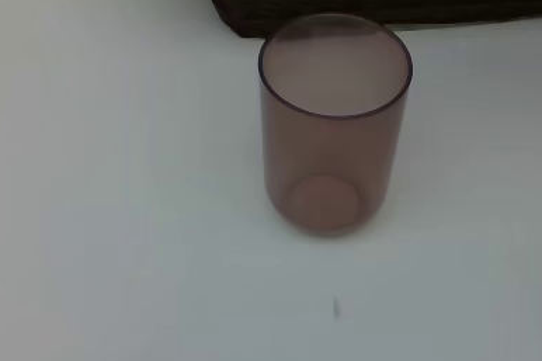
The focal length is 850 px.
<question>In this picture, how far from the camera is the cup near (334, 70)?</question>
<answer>approx. 0.398 metres</answer>
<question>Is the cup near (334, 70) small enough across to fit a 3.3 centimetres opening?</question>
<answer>no</answer>
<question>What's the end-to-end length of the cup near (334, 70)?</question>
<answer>approx. 0.106 metres</answer>
